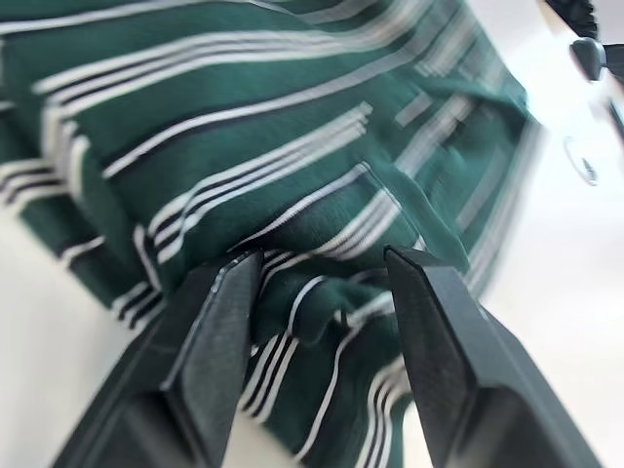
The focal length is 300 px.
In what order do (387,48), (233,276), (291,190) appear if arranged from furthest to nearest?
(387,48)
(291,190)
(233,276)

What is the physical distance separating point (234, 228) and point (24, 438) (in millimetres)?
74

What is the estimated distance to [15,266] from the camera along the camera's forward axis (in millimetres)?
78

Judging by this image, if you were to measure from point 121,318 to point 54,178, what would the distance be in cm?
4.3

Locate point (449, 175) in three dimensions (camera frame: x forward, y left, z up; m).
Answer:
(0.172, -0.079, 0.042)

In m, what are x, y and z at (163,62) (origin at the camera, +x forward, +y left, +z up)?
(0.087, 0.044, 0.055)

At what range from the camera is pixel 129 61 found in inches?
3.34

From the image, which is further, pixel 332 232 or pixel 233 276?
pixel 332 232

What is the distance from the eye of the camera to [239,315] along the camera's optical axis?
76 millimetres

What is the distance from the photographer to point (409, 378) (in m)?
0.074

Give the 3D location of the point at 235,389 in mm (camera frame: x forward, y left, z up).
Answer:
(74, 19, -35)

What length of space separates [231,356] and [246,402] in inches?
0.95

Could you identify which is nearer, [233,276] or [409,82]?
[233,276]

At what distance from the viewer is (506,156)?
0.214 metres

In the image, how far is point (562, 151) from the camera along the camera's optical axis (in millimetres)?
281

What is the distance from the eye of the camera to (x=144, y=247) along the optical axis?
8.2 centimetres

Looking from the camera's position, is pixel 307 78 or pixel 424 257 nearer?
pixel 424 257

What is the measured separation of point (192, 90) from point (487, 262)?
159mm

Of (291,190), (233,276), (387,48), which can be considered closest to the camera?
(233,276)

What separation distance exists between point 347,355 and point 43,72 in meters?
0.123

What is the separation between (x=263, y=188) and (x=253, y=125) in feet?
0.073

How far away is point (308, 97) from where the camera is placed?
0.386 ft

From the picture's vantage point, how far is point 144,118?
8.4 cm
